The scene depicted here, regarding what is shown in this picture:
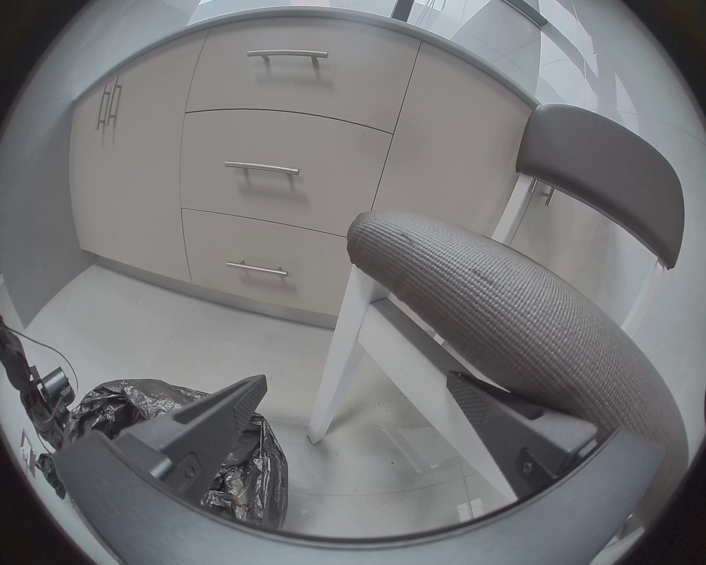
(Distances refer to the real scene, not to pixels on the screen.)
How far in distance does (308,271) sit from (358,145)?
0.29 m

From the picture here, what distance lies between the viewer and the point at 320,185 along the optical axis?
0.34 meters

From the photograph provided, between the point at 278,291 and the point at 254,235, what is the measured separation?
158mm

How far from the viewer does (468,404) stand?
0.07 m

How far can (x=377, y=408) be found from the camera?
42.7 centimetres

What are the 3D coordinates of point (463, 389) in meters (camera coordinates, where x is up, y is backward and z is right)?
(-0.048, -0.072, 0.050)

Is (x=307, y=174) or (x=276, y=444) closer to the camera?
(x=276, y=444)

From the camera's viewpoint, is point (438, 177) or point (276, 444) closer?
point (276, 444)

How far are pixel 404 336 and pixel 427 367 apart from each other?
2.2 cm

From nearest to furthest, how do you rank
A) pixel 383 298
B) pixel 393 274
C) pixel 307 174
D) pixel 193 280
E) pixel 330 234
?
pixel 393 274
pixel 383 298
pixel 307 174
pixel 330 234
pixel 193 280

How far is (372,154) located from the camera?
31.3 centimetres

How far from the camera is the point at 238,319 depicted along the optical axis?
54.4cm

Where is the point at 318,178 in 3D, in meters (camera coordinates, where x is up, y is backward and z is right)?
(0.201, -0.336, -0.067)

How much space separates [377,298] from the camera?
0.13 meters

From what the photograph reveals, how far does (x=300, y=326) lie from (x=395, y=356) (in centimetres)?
53.5

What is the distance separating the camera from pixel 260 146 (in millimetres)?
295

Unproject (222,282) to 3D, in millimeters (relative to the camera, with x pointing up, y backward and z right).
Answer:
(0, -457, -359)

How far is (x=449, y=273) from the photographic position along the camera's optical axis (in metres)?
0.07

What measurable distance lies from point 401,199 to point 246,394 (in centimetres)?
39.1

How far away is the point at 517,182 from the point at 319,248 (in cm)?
44.7

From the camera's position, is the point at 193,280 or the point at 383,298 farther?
the point at 193,280

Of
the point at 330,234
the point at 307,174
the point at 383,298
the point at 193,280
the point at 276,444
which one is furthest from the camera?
the point at 193,280

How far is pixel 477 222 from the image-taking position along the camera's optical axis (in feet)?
1.26
